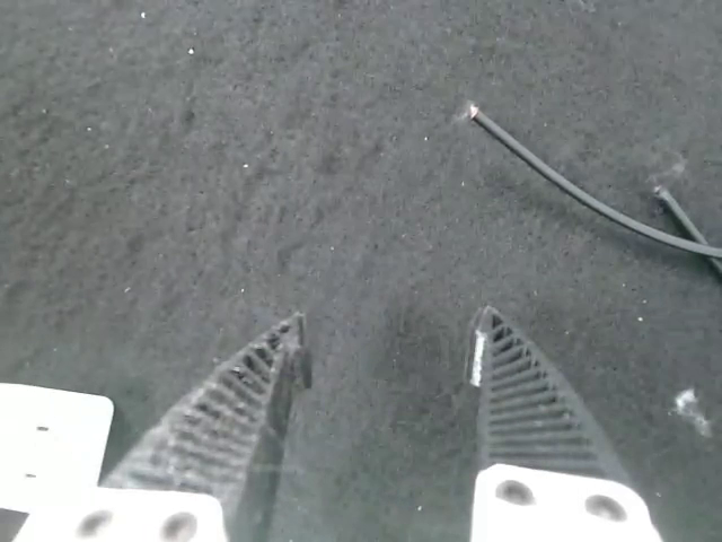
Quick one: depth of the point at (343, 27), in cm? It's about 17.5 cm away.
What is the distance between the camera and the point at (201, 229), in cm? 16.3 cm.
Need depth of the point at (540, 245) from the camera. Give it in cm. Its depth is about 15.8 cm.
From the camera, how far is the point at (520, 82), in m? Approximately 0.168 m.
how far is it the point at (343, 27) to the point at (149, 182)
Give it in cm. The distance is about 8.3 cm.
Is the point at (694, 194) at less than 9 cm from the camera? No.
